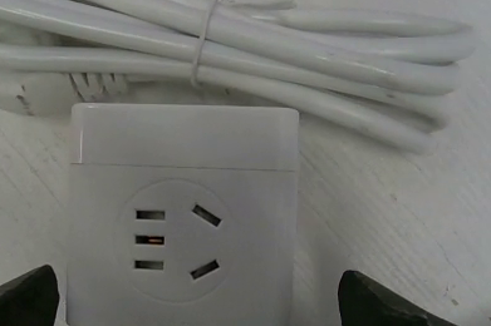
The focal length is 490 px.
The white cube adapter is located 1.2 in from the end effector's fingertips.
